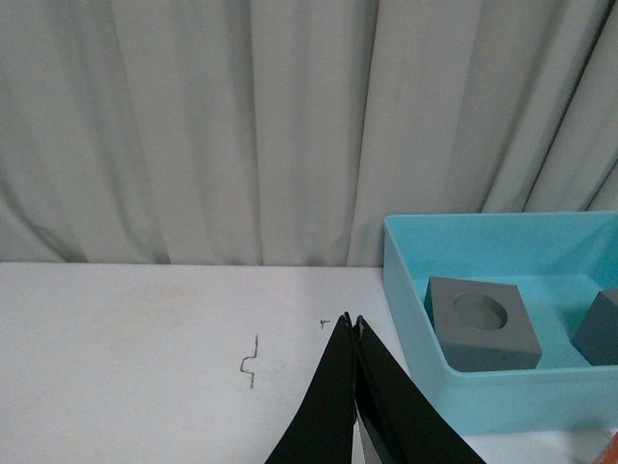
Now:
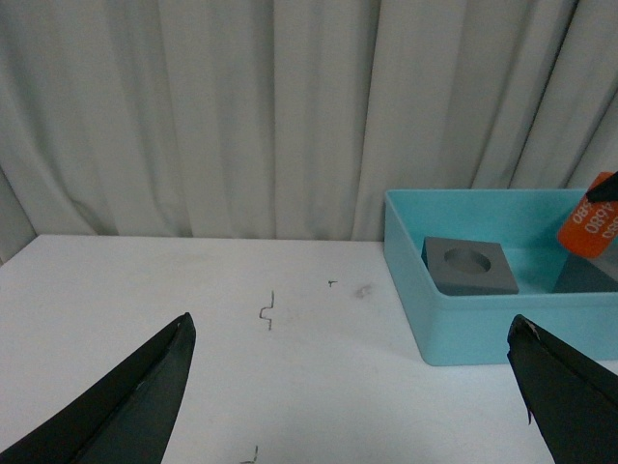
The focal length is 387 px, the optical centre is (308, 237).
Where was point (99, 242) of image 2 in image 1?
[66, 271]
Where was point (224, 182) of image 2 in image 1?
[201, 207]
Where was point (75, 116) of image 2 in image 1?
[24, 136]
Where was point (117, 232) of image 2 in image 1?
[86, 259]
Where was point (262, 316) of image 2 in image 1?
[243, 369]
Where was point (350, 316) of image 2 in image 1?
hidden
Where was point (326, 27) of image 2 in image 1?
[313, 31]
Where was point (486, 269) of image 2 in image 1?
[502, 321]
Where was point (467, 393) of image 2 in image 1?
out of view
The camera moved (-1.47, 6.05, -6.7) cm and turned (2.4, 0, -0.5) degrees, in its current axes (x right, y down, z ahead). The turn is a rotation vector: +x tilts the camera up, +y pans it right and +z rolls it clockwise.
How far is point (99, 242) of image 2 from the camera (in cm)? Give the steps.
Same point in image 1: (66, 271)
Lens distortion: small
With the camera's turn undone = (66, 271) rotated by (-2.4, 0, 0.5) degrees = (65, 285)
Parallax in y = 285 − 242 = 43 px
Pixels from centre = 285 − 237 = 48 px
Depth = (focal length × move down − pixels from centre × move ahead) ÷ parallax = (387 × 6.05 − 48 × (-6.7)) ÷ 43 = (2341.35 − (-321.6)) ÷ 43 = 2662.95 ÷ 43 = 61.9 cm
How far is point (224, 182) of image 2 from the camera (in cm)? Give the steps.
Same point in image 1: (201, 207)
Lens distortion: small
With the camera's turn undone = (201, 207) rotated by (-2.4, 0, 0.5) degrees = (201, 222)
Parallax in y = 222 − 182 = 40 px
Pixels from centre = 222 − 237 = -15 px
Depth = (focal length × move down − pixels from centre × move ahead) ÷ parallax = (387 × 6.05 − (-15) × (-6.7)) ÷ 40 = (2341.35 − 100.5) ÷ 40 = 2240.85 ÷ 40 = 56.0 cm
